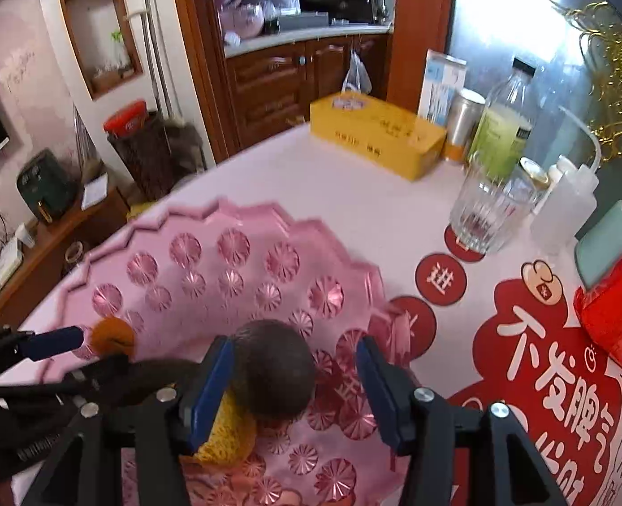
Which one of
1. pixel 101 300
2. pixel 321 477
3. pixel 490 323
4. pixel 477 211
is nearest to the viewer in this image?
pixel 321 477

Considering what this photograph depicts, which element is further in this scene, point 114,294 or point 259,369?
point 114,294

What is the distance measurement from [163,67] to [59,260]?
0.98 m

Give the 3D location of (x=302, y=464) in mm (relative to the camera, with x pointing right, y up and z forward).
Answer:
(-3, -132, 135)

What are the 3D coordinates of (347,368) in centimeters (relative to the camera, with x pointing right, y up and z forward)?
(2.4, -7.4, 16.4)

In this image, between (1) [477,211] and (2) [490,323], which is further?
(1) [477,211]

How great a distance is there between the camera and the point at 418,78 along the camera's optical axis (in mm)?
361

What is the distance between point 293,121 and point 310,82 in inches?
9.63

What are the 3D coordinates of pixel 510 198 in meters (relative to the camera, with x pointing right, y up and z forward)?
(0.190, 0.054, 0.206)

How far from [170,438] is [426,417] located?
0.07m

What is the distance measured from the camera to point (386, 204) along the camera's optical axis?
0.998 ft

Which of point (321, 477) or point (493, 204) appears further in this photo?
point (493, 204)

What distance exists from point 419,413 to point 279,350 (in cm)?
9.1

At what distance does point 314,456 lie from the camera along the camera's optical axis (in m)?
0.14

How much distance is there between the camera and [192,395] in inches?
2.88

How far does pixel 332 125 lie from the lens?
360 mm

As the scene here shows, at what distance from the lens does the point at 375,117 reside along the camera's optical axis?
0.34 metres

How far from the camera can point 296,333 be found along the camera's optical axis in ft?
0.53

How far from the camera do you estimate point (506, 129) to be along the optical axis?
0.805 ft

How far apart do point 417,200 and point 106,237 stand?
1270mm

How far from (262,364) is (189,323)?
0.10 meters

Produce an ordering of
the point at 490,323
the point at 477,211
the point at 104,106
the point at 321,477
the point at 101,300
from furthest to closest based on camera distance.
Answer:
the point at 104,106 > the point at 477,211 > the point at 490,323 > the point at 101,300 > the point at 321,477

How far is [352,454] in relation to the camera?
125 mm
